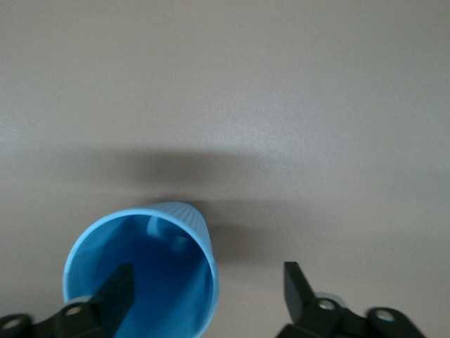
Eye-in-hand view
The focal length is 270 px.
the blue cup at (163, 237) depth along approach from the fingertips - 8.4 cm
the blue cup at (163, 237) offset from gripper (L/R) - left by 4.6 cm
